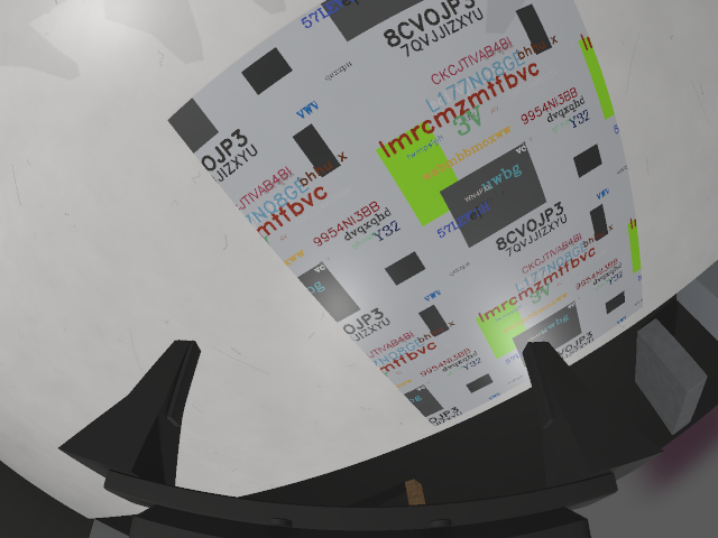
(1) Could you estimate how far the spot at <347, 481> is from the camera? Answer in a sentence.
Solution: From where the picture was taken, the spot at <347, 481> is about 2073 mm away.
(2) Can you tell how far the spot at <467, 270> is from the camera? Answer in a sentence.
Solution: From the viewpoint of this photo, the spot at <467, 270> is 210 mm away.
(3) How far is the spot at <320, 89> from me, looking through this camera? Answer in a sentence.
Solution: From the viewpoint of this photo, the spot at <320, 89> is 152 mm away.
(4) how far past the spot at <0, 396> is the spot at <531, 402>, depth-wise
Answer in a sentence.
Solution: The spot at <531, 402> sits deeper in the scene than the spot at <0, 396>, by 1555 mm.
(5) Depth reading at the spot at <589, 261>? Answer in a sentence.
Solution: The z-distance from the camera to the spot at <589, 261> is 215 mm.
(6) Does the spot at <215, 414> fall at a range of less than 400 mm from the camera?
Solution: yep
